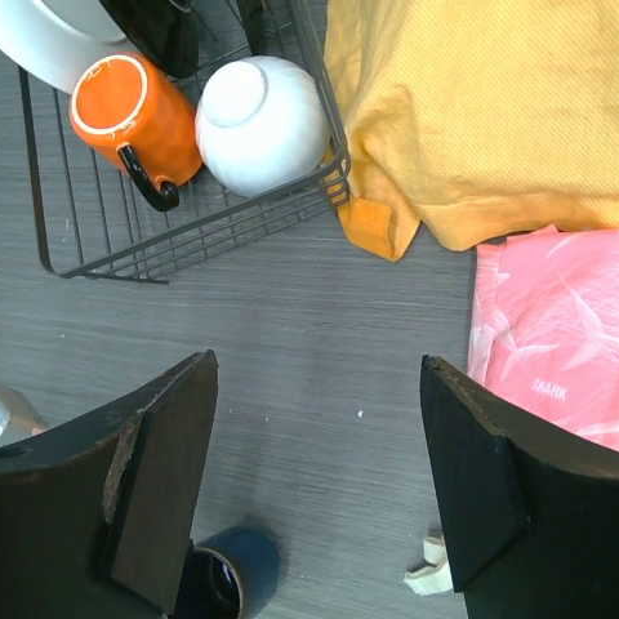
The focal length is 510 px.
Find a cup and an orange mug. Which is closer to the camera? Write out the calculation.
Cup: at (232, 570), depth ≈ 32.9 cm
Orange mug: at (132, 115), depth ≈ 38.4 cm
Comparison: 32.9 < 38.4
Answer: cup
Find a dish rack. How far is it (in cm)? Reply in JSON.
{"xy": [99, 231], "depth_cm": 51.3}
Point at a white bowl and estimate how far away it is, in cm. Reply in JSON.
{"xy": [263, 132], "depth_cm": 38.4}
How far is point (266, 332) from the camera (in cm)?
43.9
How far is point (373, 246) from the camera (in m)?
0.41
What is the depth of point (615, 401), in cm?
31.8
